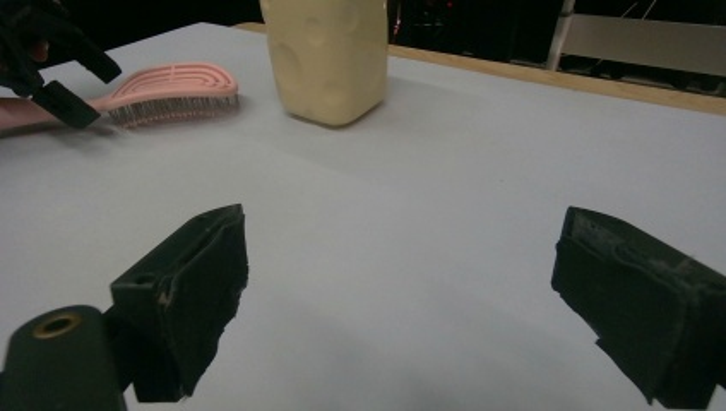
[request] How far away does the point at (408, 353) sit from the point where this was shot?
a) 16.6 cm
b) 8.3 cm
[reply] a
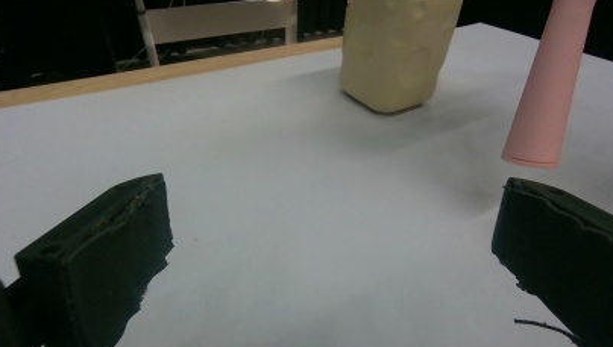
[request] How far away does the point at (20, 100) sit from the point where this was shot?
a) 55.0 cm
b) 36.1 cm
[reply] b
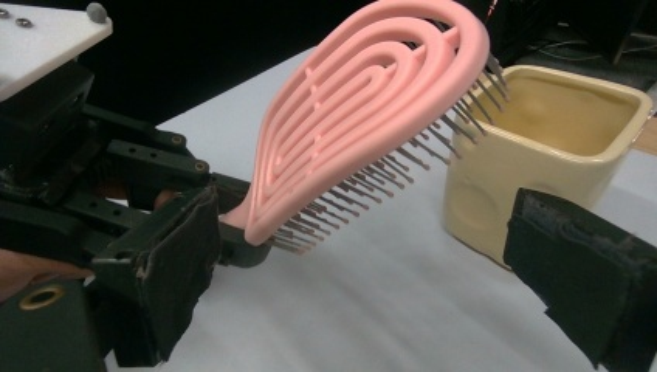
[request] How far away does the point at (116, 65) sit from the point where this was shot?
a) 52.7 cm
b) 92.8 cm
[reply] b
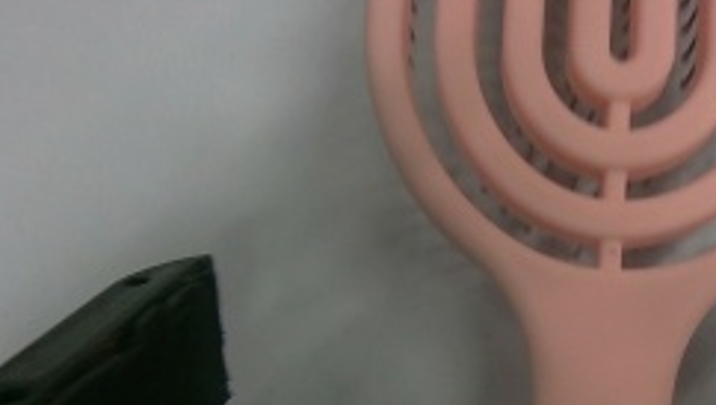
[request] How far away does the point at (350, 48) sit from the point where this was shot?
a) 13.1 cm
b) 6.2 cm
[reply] a
